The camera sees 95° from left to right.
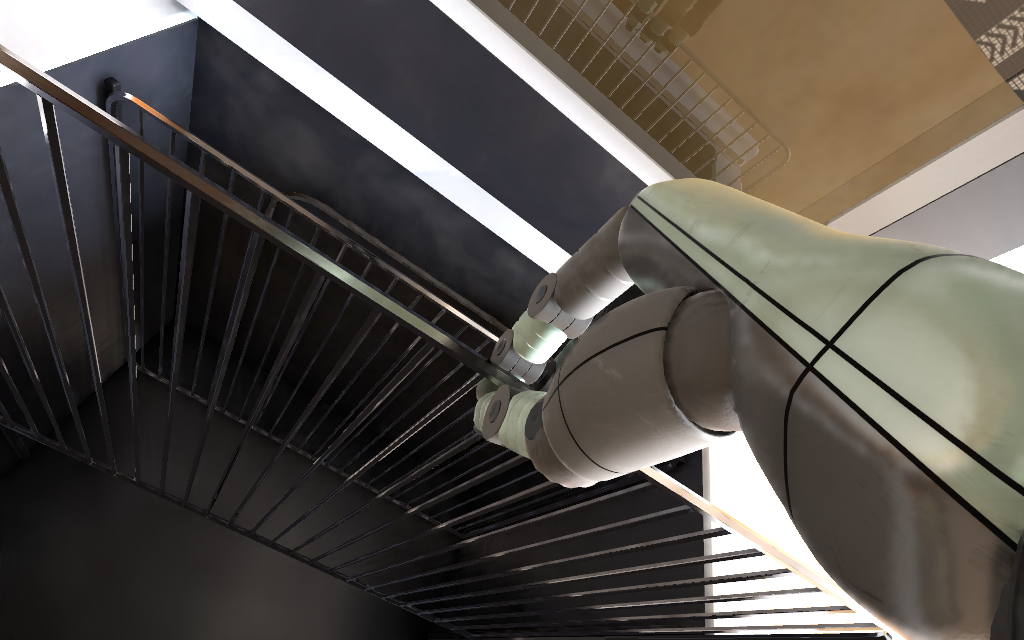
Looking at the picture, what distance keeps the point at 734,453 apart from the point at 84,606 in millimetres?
777

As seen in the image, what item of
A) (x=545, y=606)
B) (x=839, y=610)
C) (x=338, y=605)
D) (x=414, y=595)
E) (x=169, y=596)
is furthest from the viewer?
(x=414, y=595)

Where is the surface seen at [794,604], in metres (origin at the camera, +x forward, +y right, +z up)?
(1.735, 1.045, -1.052)

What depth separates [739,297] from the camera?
83 millimetres

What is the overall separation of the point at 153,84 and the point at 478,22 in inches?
11.13

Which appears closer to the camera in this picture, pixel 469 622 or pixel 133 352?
pixel 133 352

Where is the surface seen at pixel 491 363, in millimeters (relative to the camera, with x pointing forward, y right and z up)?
(190, -8, -18)

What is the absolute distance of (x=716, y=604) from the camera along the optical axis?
39.0 cm

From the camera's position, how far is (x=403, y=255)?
527 mm

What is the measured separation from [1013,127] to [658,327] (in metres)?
0.39

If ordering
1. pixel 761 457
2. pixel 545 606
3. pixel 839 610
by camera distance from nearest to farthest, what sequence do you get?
pixel 761 457 < pixel 839 610 < pixel 545 606

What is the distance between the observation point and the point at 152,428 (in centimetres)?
67.8

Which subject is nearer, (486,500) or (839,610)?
(839,610)

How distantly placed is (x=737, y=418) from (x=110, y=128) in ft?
0.65

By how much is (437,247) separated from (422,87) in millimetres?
171

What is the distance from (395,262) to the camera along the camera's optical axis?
0.54 meters

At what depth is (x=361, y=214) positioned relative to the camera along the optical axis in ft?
1.64

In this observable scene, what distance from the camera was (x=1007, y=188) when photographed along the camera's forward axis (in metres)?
0.31

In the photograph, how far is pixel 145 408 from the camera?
0.69m

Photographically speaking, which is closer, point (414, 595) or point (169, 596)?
point (169, 596)

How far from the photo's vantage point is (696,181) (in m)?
0.13

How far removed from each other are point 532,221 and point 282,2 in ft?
0.84

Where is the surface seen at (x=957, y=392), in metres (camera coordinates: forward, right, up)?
(0.054, 0.051, -0.008)
